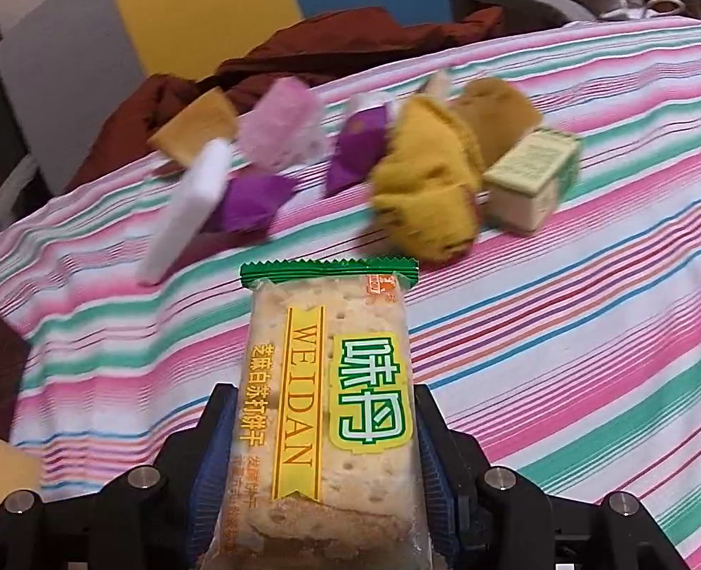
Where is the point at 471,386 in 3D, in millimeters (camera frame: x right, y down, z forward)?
(49, 41, 167)

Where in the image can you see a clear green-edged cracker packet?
[329, 407]

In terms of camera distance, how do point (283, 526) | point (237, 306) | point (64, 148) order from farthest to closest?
point (64, 148), point (237, 306), point (283, 526)

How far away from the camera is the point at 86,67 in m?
0.790

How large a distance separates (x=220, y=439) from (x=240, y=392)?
0.062 ft

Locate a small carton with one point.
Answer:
[533, 176]

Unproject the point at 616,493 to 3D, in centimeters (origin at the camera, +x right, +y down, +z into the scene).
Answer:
(5.5, 4.2, 6.9)

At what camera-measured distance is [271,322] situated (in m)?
0.127

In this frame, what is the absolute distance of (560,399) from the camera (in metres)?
0.151

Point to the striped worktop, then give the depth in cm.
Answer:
(638, 281), 17.9 cm

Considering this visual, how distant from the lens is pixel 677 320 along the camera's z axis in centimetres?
15.7

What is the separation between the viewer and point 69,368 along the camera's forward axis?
0.229 m

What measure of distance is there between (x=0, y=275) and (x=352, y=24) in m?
0.572

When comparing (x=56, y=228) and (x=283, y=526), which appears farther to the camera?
(x=56, y=228)

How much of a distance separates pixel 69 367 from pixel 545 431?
0.265m

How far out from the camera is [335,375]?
11.3 centimetres

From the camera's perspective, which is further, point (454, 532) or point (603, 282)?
point (603, 282)

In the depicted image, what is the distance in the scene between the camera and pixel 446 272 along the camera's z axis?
21.5cm

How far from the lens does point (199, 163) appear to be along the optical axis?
0.247m

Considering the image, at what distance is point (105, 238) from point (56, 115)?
31.50 inches
